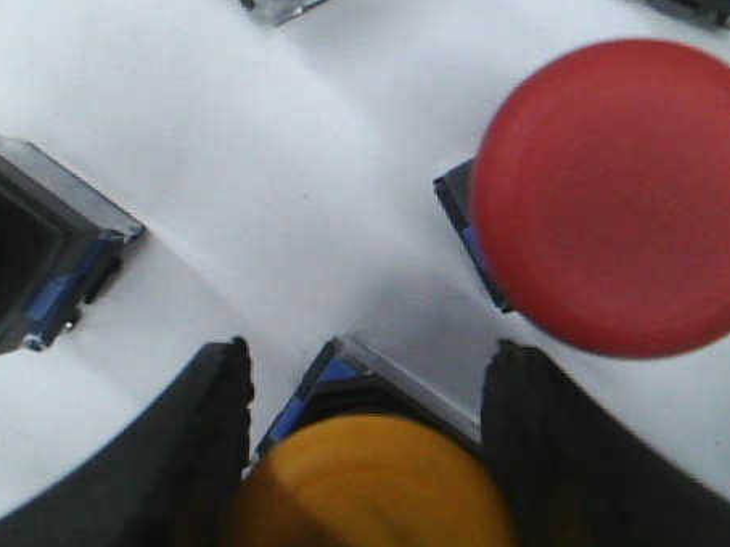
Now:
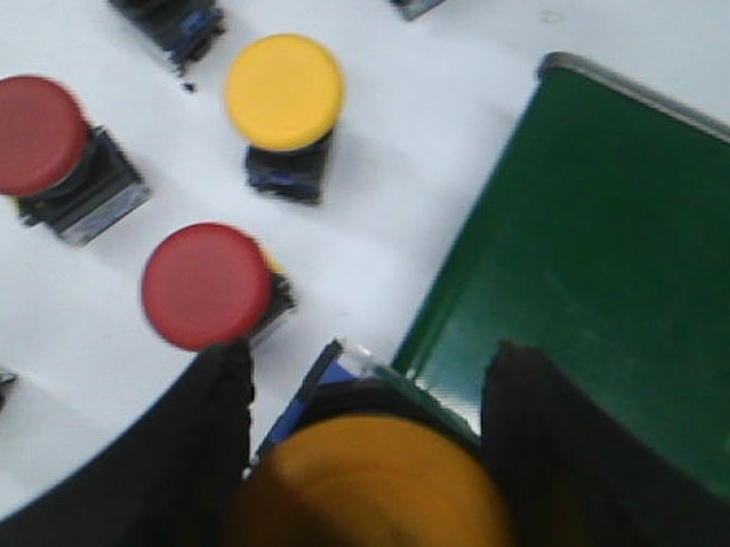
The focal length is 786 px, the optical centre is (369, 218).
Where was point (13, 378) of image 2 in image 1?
[139, 234]
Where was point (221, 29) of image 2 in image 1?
out of view
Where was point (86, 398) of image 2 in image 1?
[251, 290]
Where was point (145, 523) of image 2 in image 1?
on the gripper
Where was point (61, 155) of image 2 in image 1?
out of view
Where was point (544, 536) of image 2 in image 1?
on the gripper
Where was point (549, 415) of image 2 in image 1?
on the gripper
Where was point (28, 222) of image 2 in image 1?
out of view
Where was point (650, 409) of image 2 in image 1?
out of view
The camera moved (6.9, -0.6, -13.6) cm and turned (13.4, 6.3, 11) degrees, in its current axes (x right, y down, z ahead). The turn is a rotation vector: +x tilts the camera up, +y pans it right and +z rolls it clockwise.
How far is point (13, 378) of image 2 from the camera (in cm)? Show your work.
Match in image 1: (139, 234)
Lens distortion: small
With the camera's turn undone = (139, 234) rotated by (-13.4, -6.3, -11) degrees = (57, 483)
Shift in y = 483 - 378 = 105 px
Pixels from centre = 483 - 218 = 265 px
Depth = (focal length * move down - pixels from centre * move ahead) / shift = (786 * (-0.6) - 265 * (-13.6)) / 105 = (-471.6 - (-3604)) / 105 = 3132.4 / 105 = 29.8 cm
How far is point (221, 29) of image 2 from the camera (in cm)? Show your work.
Match in image 1: out of view, so can't triangulate
Depth ~ 32.8 cm
